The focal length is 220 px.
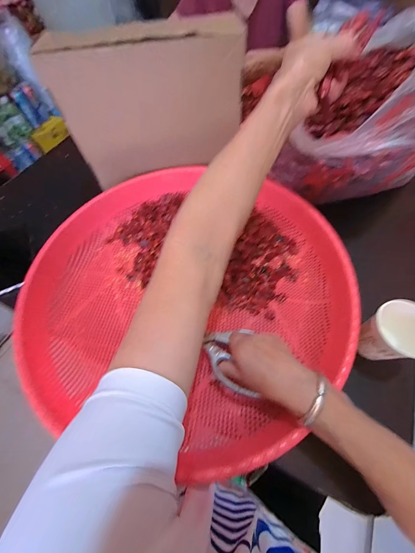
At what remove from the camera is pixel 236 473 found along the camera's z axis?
0.24 meters

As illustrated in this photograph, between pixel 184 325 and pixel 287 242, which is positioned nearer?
pixel 184 325

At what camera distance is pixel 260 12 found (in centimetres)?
75.5

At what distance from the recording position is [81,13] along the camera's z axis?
1363mm

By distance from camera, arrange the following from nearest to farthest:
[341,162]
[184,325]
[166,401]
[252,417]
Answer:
1. [166,401]
2. [184,325]
3. [252,417]
4. [341,162]

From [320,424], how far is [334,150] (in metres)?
0.35

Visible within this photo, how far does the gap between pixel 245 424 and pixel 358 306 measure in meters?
0.23

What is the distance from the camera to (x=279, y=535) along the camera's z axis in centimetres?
22.2

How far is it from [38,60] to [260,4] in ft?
2.71

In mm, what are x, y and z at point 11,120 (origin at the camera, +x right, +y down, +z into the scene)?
(-907, -722, 1041)

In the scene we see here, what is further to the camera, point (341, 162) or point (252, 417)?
point (341, 162)

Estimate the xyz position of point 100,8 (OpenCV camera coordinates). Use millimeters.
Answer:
(-678, -1697, 1429)

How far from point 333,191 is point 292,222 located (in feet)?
0.29

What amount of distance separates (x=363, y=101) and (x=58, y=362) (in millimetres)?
668

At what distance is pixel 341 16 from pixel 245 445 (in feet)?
5.97

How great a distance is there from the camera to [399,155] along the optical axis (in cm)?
33.2

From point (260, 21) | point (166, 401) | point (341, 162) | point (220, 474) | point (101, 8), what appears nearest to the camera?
point (166, 401)

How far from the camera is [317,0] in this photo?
112.2 cm

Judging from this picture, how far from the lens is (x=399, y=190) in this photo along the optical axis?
1.737 ft

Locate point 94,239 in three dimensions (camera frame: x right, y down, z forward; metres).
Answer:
(-0.238, -0.079, 0.471)

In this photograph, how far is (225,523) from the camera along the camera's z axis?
0.650ft

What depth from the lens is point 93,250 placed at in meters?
0.47

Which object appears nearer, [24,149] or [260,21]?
[260,21]
